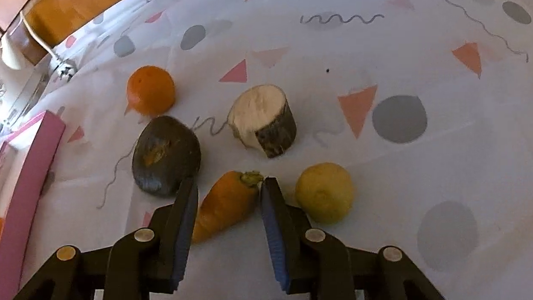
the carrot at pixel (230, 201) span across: 21 mm.
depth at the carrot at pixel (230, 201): 114 mm.
